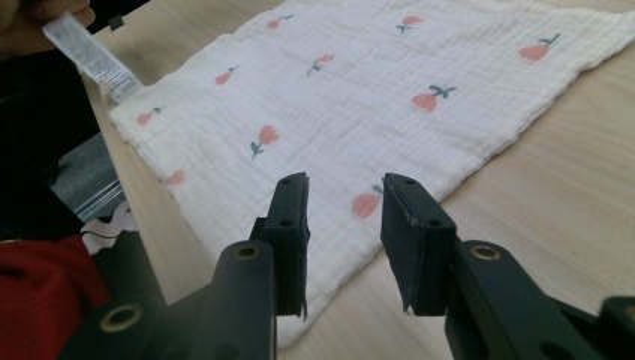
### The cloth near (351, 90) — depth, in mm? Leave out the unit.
232

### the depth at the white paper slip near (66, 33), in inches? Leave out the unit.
12.0

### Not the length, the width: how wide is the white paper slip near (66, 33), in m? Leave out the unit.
0.029

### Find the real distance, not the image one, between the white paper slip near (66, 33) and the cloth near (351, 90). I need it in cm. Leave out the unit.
28.0

